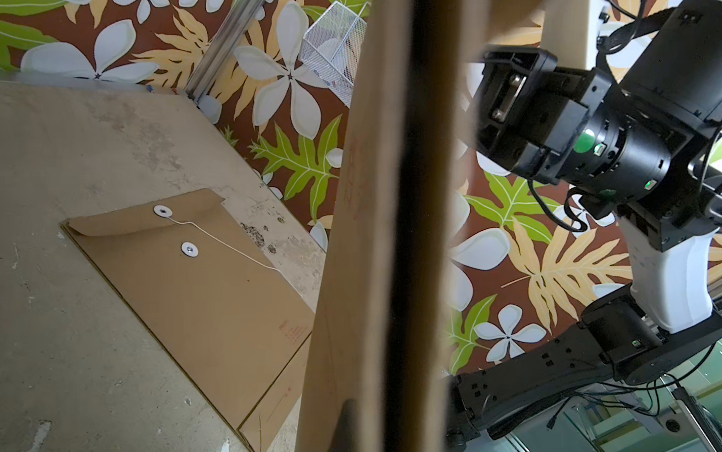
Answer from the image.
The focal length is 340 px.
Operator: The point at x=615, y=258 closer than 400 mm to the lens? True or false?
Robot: False.
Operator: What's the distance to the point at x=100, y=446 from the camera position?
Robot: Roughly 302 mm.
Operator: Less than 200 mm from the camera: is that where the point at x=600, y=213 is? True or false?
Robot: False.
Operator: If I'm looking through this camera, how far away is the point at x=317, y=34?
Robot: Roughly 625 mm.
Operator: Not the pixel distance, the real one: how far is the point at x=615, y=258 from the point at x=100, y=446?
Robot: Roughly 824 mm.
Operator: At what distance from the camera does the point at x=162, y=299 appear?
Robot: Roughly 423 mm.
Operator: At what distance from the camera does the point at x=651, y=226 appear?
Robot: Roughly 270 mm.
